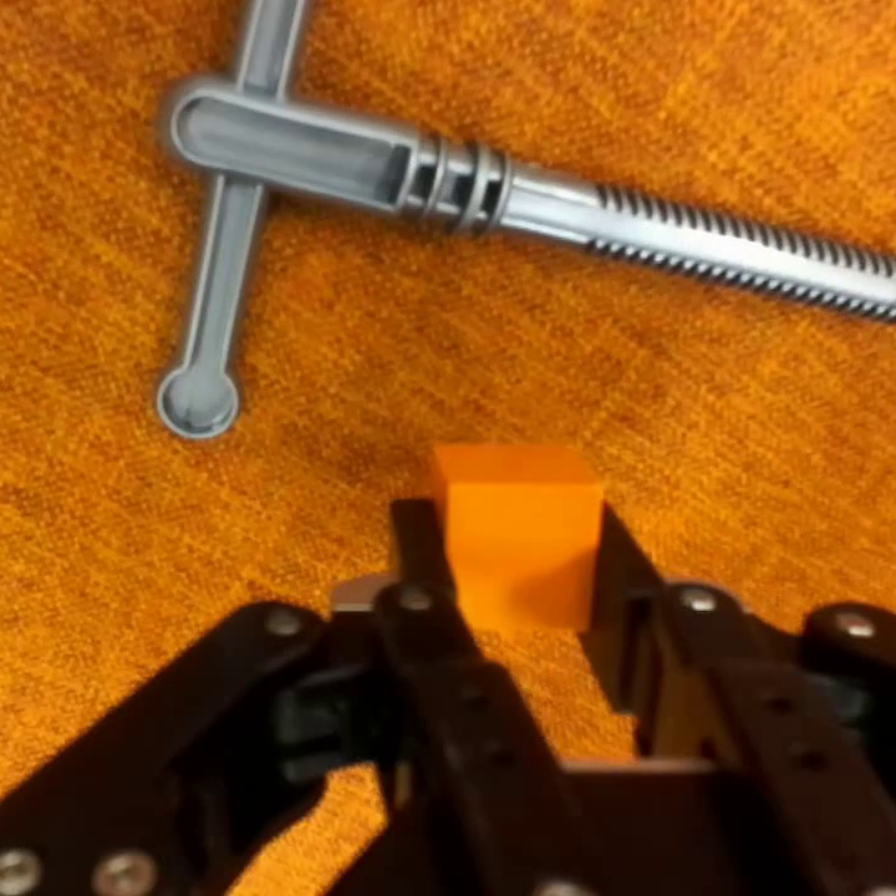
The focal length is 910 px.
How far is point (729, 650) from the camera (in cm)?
11.5
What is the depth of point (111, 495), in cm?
18.5
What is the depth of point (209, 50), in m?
0.152
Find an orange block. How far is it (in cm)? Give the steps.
Position in the image: (518, 493)
Edges: (514, 628), (517, 446)
Size in the image = sqrt((517 - 514)**2 + (628 - 446)**2) = 182 px
Physical size ~ 3.2 cm
Depth = focal length * physical size / size in the image = 910 * 3.2 / 182 = 16.0 cm
